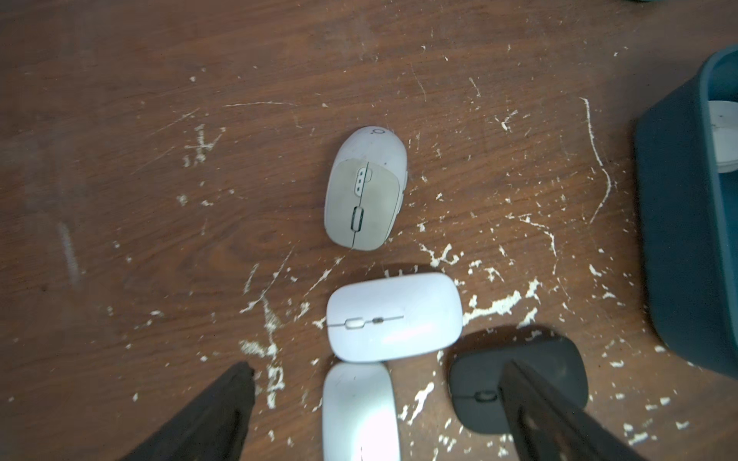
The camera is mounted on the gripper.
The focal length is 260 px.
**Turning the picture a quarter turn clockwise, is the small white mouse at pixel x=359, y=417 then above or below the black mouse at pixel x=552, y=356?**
Above

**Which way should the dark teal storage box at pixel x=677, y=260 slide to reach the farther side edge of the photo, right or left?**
Left

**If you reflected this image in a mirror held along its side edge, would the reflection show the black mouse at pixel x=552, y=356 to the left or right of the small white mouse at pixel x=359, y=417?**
Left

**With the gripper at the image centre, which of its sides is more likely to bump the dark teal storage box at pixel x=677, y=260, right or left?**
Right

